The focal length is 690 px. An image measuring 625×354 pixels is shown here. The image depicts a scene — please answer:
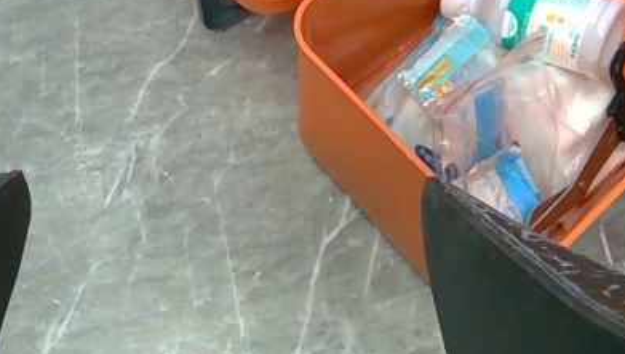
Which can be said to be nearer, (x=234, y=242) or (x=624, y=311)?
(x=624, y=311)

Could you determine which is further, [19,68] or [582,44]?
[19,68]

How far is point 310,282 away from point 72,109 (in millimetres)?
187

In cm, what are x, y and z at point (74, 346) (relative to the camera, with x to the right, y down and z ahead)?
(-13.3, 9.4, 38.3)

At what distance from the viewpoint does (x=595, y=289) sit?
3.59 inches

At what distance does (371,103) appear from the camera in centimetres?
43.3

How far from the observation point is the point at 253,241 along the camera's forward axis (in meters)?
0.409

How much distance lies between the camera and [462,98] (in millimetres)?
340

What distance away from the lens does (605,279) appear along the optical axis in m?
0.096

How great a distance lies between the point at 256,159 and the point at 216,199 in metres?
0.035

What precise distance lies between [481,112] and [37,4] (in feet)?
1.017

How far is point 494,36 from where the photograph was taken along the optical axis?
0.404 metres

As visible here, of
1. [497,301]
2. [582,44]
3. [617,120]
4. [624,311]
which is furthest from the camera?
[617,120]

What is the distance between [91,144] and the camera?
425mm

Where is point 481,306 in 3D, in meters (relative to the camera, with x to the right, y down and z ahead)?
(0.027, 0.020, 0.116)

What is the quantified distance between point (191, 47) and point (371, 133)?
0.620 ft

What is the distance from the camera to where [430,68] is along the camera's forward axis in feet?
1.248

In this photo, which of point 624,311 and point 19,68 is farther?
point 19,68

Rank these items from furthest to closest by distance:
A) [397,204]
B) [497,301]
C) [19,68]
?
[19,68] > [397,204] > [497,301]

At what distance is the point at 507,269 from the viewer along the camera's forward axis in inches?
4.07

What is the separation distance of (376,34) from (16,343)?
0.273 meters

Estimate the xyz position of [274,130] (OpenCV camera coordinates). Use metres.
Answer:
(-0.025, -0.030, 0.434)

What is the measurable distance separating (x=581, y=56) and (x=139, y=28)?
27.5cm
